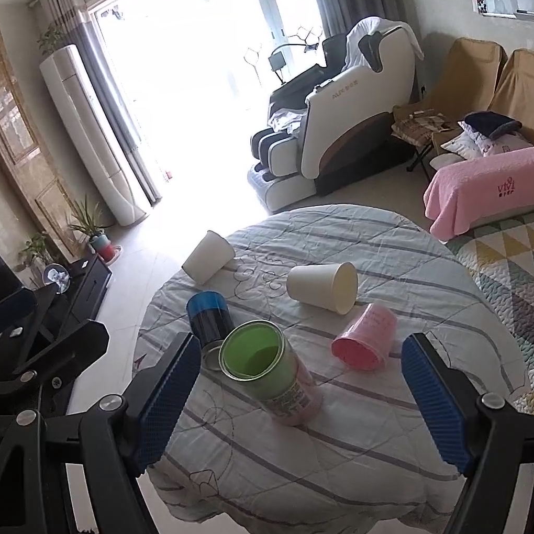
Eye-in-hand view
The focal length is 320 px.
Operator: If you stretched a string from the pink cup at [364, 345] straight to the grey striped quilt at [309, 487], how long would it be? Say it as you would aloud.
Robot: one hundred seventy-one millimetres
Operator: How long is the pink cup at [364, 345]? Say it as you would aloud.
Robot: eighty-three millimetres
